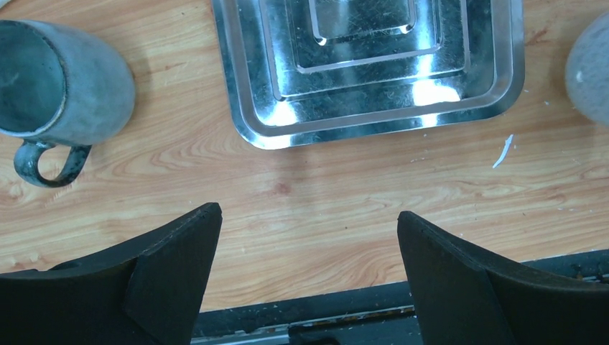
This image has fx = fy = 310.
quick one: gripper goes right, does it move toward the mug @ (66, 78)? no
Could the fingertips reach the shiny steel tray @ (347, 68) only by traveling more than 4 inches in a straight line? yes
